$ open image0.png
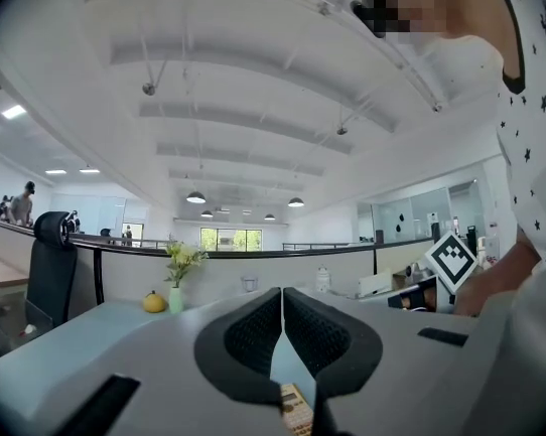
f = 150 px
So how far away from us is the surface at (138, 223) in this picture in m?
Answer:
Roughly 3.98 metres.
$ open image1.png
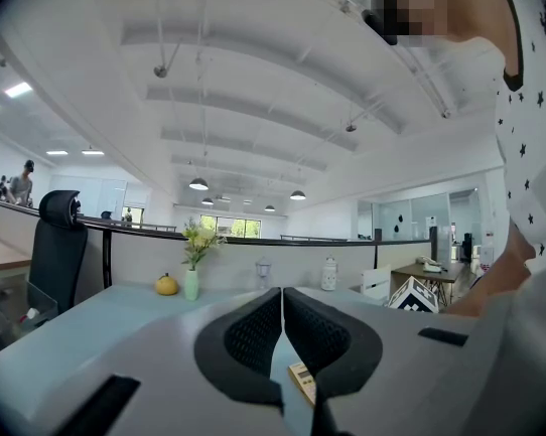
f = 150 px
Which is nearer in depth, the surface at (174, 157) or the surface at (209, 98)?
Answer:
The surface at (209, 98) is closer.
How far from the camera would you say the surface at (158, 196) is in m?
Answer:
Looks like 4.52 metres.
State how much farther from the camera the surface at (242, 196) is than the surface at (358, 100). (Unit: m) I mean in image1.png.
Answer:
By about 3.58 metres.
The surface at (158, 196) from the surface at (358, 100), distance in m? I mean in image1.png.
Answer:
Looks like 6.19 metres.
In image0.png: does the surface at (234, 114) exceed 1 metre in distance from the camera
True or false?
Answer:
True
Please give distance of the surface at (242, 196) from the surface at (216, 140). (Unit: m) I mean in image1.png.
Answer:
roughly 2.30 metres
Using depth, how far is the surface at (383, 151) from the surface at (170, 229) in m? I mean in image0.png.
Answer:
I'd say 7.34 metres.
